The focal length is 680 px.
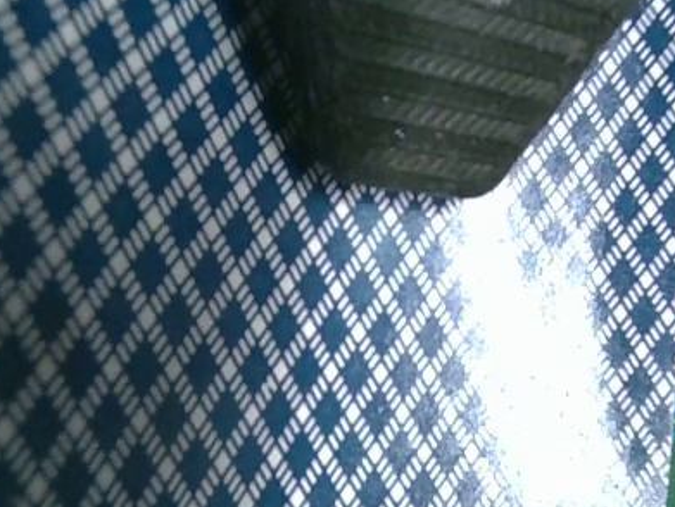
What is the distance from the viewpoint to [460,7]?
0.144 ft

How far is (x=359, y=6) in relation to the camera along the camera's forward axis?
0.137 feet

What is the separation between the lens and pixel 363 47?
4.3 cm

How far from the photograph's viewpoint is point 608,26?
0.048 metres

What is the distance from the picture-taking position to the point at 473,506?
0.048 metres

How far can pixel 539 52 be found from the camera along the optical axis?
0.154 feet

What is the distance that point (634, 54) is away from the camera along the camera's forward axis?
0.057 m

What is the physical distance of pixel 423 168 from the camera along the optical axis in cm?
4.8

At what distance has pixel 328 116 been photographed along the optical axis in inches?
1.77

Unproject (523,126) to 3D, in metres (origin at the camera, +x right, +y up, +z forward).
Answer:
(0.014, 0.009, 0.049)
